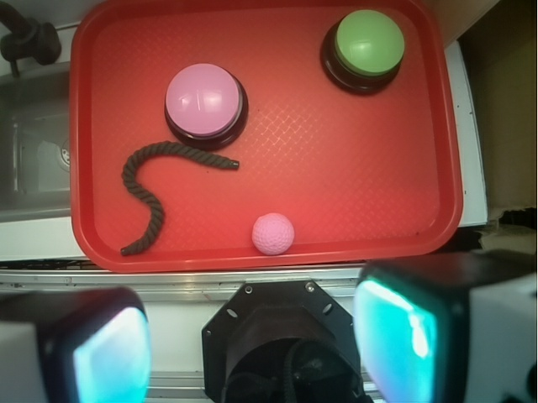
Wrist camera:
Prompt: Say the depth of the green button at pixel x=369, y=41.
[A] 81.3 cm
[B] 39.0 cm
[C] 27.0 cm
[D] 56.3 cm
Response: C

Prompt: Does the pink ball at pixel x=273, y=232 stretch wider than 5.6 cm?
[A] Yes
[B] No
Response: B

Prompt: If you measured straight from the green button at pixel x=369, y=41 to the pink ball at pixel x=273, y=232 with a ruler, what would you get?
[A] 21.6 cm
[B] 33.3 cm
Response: A

